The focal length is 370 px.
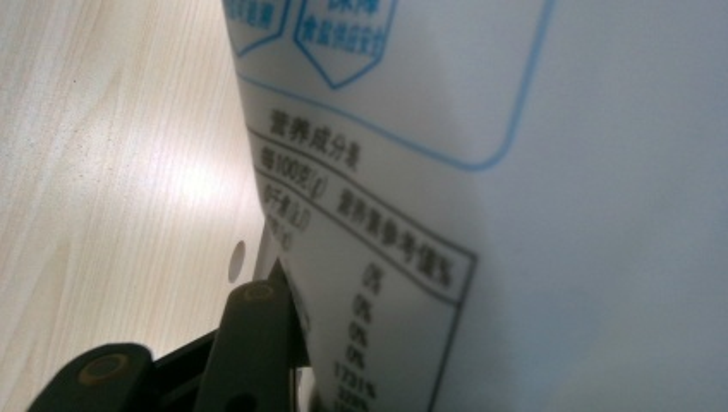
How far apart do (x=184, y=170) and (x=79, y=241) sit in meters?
0.101

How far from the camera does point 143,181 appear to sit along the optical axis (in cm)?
22.0

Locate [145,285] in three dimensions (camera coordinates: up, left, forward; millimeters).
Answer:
(-52, 141, 239)

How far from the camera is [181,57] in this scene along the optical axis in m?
0.239

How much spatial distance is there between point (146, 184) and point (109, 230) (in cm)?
3.9

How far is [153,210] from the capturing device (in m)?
0.236

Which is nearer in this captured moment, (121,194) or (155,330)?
(121,194)

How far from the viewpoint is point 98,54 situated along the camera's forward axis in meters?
0.169

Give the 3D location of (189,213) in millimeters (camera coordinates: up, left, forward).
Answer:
(-6, 134, 287)

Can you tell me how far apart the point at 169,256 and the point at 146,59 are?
134 millimetres

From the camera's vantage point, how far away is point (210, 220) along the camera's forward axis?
33.0cm

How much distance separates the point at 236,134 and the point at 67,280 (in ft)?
0.697

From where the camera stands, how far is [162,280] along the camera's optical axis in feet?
0.859

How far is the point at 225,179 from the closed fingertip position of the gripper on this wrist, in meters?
0.277

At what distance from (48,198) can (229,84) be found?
0.194m

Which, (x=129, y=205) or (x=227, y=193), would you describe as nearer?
(x=129, y=205)

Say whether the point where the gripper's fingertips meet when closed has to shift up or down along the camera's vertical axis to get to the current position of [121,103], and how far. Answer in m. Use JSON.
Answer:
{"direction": "up", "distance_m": 0.059}

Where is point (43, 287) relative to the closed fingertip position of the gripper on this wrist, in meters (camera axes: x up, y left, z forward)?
(-0.029, 0.147, 0.048)

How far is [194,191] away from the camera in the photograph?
290mm

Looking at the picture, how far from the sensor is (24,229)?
14.6 cm

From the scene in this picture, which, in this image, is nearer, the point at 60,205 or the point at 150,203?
the point at 60,205

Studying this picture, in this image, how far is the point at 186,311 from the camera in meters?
0.309

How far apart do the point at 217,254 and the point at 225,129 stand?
0.120 meters

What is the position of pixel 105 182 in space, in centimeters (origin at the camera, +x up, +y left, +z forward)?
(1.2, 13.1, 18.8)

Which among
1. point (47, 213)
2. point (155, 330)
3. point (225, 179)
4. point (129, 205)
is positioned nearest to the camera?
point (47, 213)

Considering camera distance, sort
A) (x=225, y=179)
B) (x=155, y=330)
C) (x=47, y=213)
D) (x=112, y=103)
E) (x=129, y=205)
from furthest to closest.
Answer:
(x=225, y=179) → (x=155, y=330) → (x=129, y=205) → (x=112, y=103) → (x=47, y=213)
